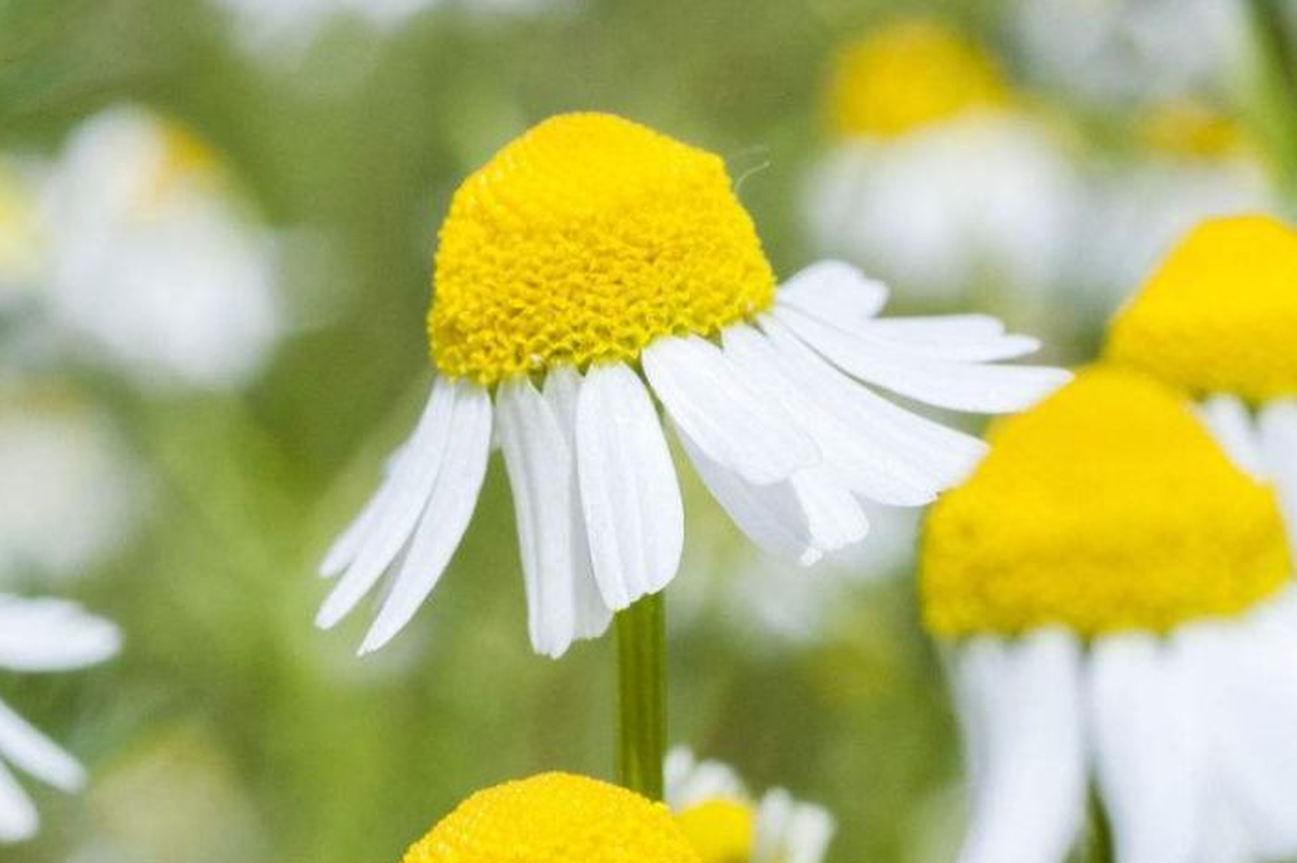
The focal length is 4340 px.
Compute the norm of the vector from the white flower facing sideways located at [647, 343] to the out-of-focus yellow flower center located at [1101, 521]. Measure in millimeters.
Close to 16 mm.
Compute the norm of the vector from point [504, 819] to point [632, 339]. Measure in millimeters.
Close to 16 mm.
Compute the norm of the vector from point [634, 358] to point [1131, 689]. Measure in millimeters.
Close to 19 mm.
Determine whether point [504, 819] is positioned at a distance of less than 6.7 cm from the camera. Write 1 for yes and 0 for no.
0
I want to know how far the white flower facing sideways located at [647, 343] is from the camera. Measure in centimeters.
About 10.3 cm.
